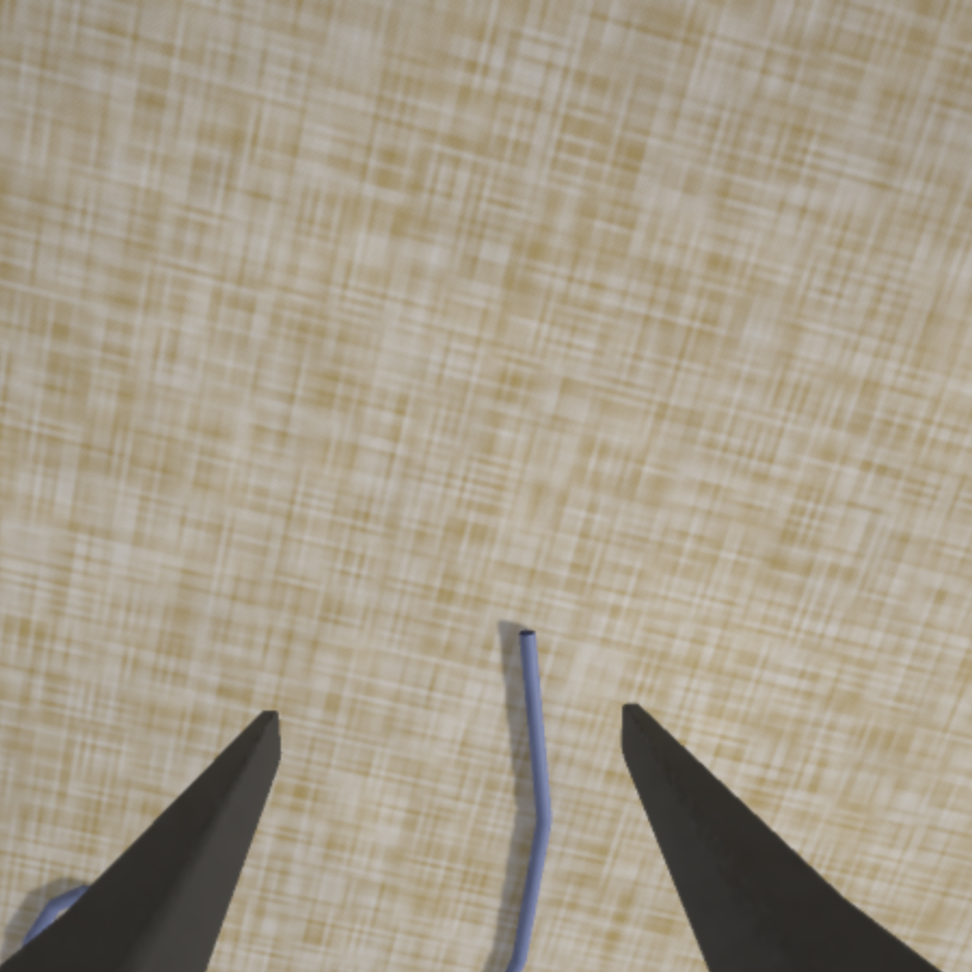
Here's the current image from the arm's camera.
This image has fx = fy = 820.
The along-axis distance from the fingertips to the point at 113,68 works out to 8 cm.
Along the gripper's pointing direction, the point at 238,616 lies ahead of the fingertips by 8 cm.
Measured left/right from the fingertips, the point at 113,68 sits 8 cm left.
In the wrist camera image, pointing straight at the point at 113,68 requires the gripper to move up.
The off-center distance of the point at 238,616 from the gripper centerline is 6 cm left.
